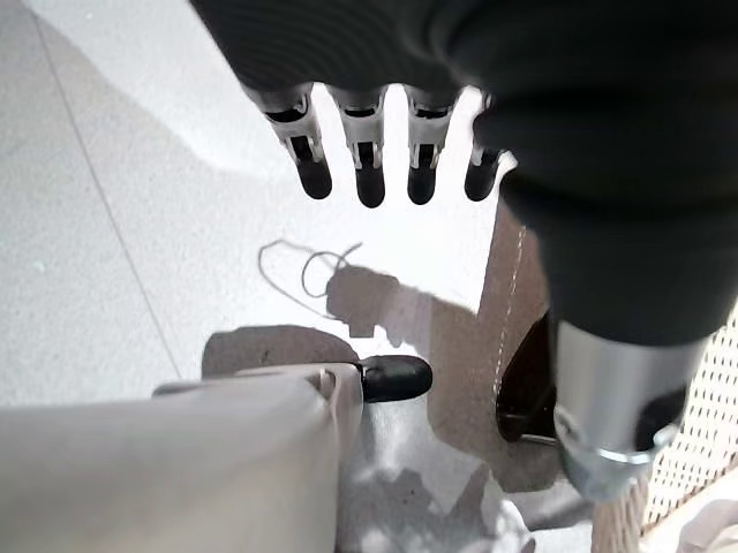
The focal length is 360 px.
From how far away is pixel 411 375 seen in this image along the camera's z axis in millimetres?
520

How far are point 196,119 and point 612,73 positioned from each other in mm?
659

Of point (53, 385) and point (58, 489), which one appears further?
point (53, 385)

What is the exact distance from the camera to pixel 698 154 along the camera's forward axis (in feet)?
0.160

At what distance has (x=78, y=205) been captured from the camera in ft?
1.745

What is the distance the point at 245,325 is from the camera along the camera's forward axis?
1.746 ft

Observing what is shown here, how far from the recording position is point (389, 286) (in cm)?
56.8

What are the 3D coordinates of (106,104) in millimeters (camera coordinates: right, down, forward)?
(-417, -297, 557)

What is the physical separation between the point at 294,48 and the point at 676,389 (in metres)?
0.101

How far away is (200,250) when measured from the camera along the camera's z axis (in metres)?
0.540

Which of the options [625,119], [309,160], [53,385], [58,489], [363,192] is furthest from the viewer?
[53,385]

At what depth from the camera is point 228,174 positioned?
56.3cm

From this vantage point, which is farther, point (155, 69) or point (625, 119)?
point (155, 69)

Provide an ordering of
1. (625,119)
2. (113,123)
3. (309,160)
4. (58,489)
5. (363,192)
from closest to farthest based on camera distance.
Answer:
(625,119) < (58,489) < (309,160) < (363,192) < (113,123)

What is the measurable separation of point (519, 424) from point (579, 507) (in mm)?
200

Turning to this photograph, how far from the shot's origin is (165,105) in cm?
56.7

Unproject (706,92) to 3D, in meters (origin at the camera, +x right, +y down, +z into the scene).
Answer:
(0.041, -0.026, 0.045)

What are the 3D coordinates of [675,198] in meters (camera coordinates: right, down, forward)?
(0.043, -0.014, 0.052)

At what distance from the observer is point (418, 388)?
52.3 cm

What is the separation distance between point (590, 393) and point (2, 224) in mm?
741

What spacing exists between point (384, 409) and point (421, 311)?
0.524ft

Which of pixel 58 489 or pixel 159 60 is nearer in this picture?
pixel 58 489

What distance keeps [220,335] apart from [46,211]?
0.312m
